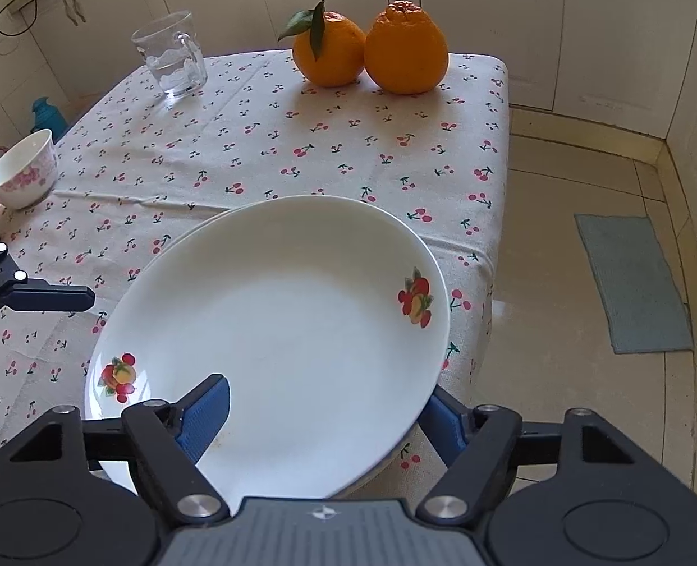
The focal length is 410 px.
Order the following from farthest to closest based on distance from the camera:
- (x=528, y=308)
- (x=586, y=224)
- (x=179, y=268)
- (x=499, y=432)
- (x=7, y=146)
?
1. (x=7, y=146)
2. (x=586, y=224)
3. (x=528, y=308)
4. (x=179, y=268)
5. (x=499, y=432)

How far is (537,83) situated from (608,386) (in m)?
0.808

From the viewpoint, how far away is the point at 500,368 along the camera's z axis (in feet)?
2.521

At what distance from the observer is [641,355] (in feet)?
2.339

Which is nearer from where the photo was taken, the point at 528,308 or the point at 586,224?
the point at 528,308

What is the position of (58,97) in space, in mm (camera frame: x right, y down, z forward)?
(-1378, -904, 1506)

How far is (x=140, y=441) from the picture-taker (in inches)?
2.81

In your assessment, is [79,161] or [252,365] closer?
[252,365]

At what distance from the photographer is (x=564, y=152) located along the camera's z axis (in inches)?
42.41

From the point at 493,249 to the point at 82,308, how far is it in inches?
10.21

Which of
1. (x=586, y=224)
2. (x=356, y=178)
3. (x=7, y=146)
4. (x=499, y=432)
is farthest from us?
(x=7, y=146)

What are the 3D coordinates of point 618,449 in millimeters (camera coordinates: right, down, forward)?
(57, 34, 69)

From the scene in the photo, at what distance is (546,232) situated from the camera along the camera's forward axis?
0.932 meters

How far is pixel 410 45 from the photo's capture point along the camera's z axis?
0.323 meters

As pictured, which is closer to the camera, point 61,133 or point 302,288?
point 302,288

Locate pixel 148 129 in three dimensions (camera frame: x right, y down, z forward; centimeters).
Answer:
(-22.9, -17.9, 42.2)

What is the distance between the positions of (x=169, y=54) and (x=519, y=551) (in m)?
0.523

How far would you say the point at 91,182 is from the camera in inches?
14.95

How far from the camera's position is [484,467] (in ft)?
0.225

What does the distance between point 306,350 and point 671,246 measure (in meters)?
1.086

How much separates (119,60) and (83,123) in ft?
3.925

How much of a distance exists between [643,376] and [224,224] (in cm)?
85.4

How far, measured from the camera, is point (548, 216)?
957 millimetres
